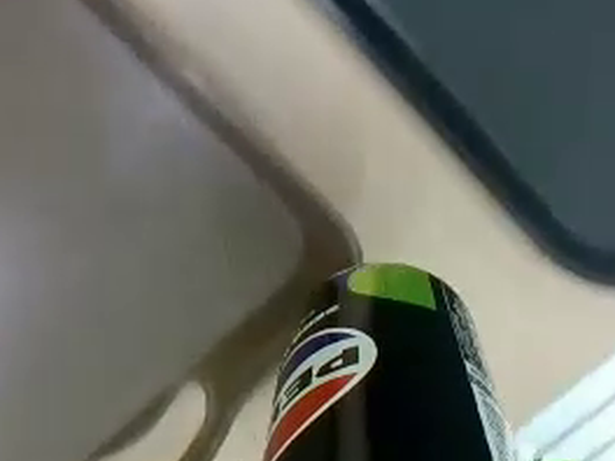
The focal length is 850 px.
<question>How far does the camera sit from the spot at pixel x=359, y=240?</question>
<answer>34.5 cm.</answer>
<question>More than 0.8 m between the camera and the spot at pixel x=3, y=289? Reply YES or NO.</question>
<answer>NO.</answer>
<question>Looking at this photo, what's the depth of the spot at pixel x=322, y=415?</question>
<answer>15.5 cm.</answer>
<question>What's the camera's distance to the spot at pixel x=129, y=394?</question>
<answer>37.2 cm.</answer>
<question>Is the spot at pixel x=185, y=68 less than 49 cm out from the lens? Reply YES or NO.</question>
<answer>YES.</answer>
